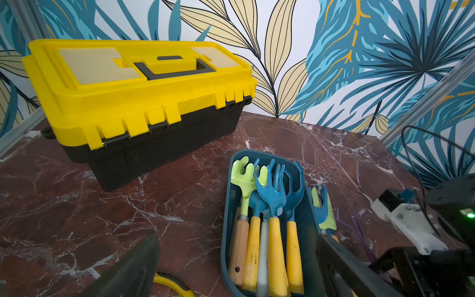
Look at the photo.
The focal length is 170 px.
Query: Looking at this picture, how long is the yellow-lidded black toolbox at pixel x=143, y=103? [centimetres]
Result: 33.9 centimetres, roughly.
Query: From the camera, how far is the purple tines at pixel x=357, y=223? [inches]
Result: It's roughly 15.6 inches from the lens.
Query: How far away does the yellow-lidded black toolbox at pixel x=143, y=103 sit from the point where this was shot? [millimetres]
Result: Depth: 228 millimetres.
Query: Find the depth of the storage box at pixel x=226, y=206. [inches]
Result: I'd say 10.4 inches.
